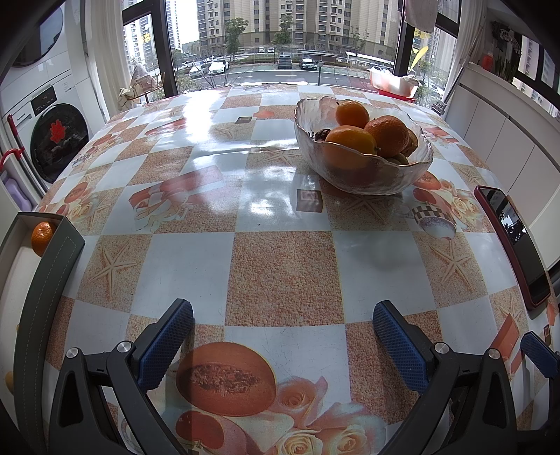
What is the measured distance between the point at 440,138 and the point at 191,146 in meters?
0.376

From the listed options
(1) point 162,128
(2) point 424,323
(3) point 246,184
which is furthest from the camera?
(1) point 162,128

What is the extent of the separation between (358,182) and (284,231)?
66mm

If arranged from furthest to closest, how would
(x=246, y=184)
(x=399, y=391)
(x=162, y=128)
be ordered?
(x=162, y=128)
(x=246, y=184)
(x=399, y=391)

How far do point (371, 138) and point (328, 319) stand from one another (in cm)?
11.9

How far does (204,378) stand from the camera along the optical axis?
0.294 feet

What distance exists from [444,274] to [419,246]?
29mm

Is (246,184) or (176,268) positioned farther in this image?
(246,184)

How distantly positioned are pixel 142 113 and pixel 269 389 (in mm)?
509

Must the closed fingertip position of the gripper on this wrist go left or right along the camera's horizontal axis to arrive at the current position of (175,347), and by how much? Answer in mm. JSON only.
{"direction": "left", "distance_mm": 50}

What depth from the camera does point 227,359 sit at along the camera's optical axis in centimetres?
9.7

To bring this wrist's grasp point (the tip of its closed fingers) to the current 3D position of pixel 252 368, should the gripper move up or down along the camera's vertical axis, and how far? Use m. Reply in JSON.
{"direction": "down", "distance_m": 0.030}

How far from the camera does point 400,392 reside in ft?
0.269

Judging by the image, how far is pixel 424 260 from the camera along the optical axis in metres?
0.131

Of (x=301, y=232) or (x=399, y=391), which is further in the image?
(x=301, y=232)

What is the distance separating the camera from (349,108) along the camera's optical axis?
6.82 inches

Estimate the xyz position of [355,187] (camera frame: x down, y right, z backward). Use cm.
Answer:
(-3.9, 5.6, -15.5)

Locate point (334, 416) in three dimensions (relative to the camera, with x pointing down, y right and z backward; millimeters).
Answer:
(88, 26, -78)

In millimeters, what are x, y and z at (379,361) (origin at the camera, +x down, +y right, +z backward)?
(66, 52, -94)

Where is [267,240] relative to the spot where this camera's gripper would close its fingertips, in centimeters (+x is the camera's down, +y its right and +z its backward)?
(-3.4, -0.9, -1.1)

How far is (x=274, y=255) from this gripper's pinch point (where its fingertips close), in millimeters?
25

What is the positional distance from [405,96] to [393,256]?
4.835 feet

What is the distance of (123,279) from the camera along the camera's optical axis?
0.121 m

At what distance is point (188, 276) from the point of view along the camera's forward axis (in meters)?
0.125

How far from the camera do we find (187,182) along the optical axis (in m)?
0.179

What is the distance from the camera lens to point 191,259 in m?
0.132

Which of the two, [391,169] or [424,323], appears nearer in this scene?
[424,323]
